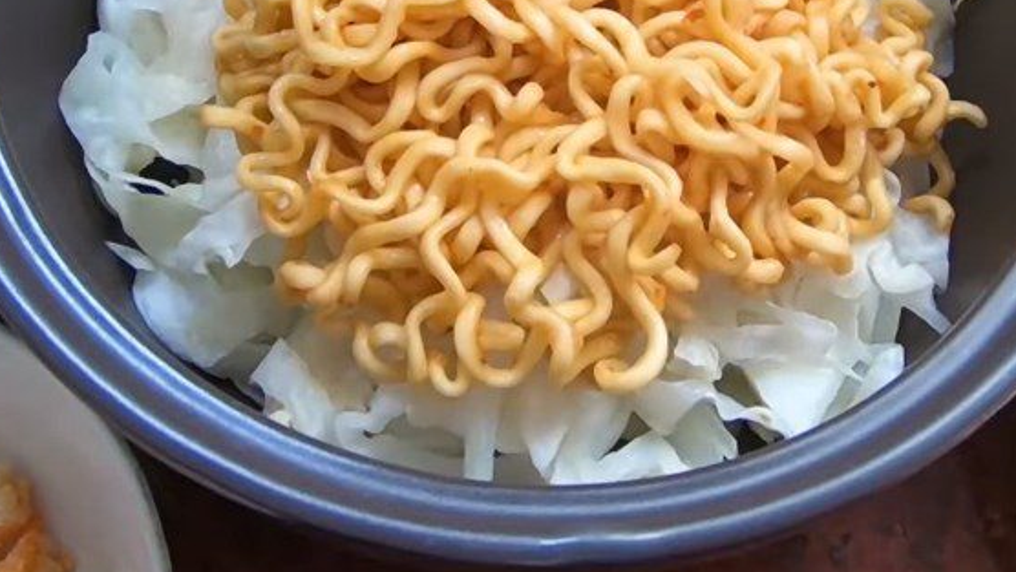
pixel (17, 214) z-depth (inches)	14.2
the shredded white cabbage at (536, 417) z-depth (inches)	15.4
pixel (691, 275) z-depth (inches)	15.4
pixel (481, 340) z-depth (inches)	15.1
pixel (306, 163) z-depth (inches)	15.8
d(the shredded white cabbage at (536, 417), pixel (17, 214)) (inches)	3.7
